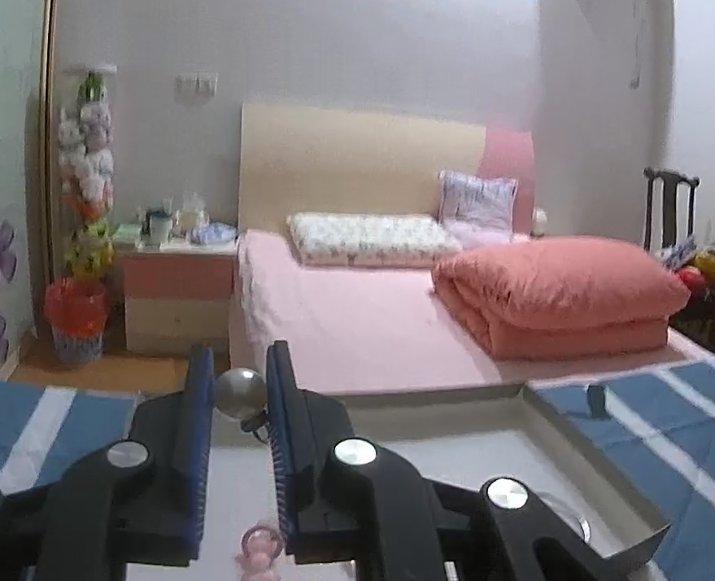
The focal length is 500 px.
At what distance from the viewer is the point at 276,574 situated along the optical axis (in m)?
0.231

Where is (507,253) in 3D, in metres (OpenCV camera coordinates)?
(0.439, -0.097, 1.409)

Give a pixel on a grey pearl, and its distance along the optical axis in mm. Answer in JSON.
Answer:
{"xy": [238, 390], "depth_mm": 114}

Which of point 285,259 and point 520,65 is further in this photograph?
point 520,65

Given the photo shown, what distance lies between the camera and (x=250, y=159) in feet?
6.689

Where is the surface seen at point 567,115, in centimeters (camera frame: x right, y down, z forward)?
(120.0, -90.2, 246.8)

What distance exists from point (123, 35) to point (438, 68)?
145.7 centimetres

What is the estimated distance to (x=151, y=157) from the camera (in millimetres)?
1972

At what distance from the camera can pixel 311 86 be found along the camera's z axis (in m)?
2.068

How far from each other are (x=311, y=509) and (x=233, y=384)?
0.155ft

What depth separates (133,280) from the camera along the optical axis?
1789 mm

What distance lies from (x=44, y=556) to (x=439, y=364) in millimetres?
1198

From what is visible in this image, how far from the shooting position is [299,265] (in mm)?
1793

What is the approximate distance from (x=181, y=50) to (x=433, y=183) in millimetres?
1283

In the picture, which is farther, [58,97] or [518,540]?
[58,97]

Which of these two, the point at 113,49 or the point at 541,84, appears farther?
the point at 541,84

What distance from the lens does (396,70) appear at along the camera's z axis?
2148 mm

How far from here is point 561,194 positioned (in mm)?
2587
